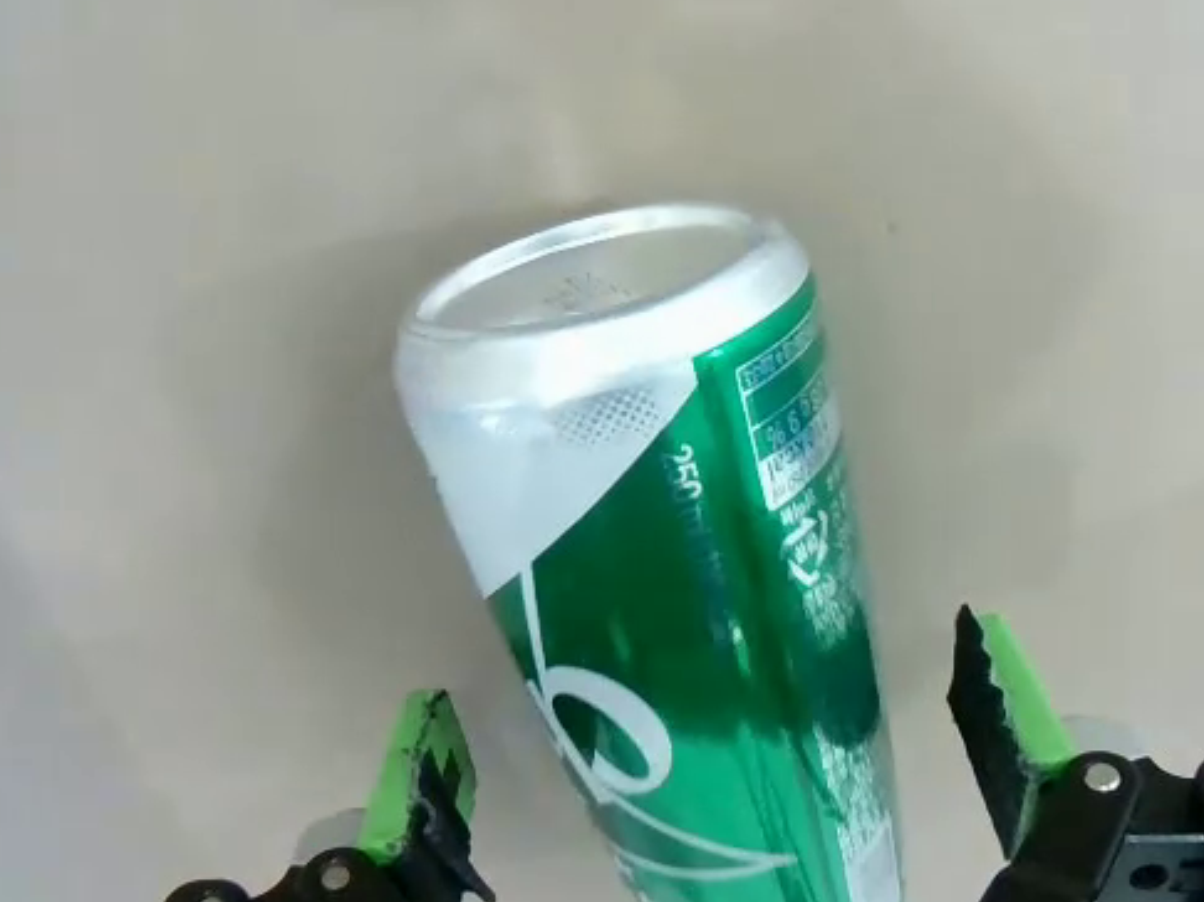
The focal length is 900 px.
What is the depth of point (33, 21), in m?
0.102
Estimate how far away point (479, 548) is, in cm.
10.1
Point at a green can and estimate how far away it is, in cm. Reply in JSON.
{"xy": [618, 395], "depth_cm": 8.5}
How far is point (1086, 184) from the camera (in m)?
0.135
